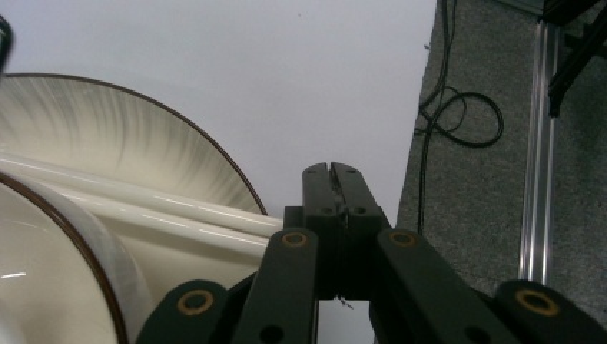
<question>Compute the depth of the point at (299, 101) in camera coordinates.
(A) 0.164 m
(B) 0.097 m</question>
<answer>A</answer>
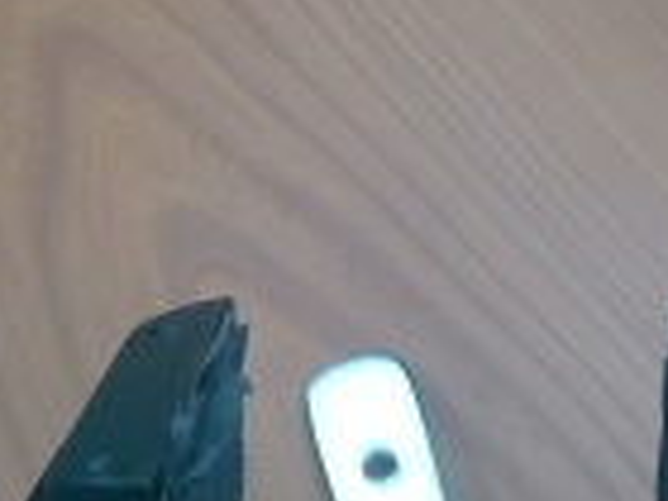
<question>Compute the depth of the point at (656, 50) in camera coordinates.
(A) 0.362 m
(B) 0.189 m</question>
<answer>B</answer>
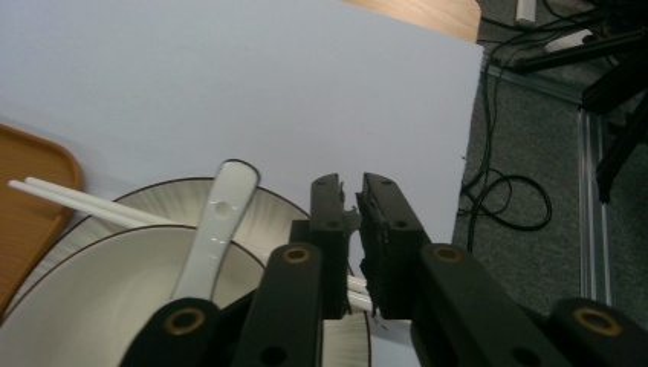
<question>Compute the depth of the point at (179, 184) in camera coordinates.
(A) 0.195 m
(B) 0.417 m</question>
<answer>A</answer>
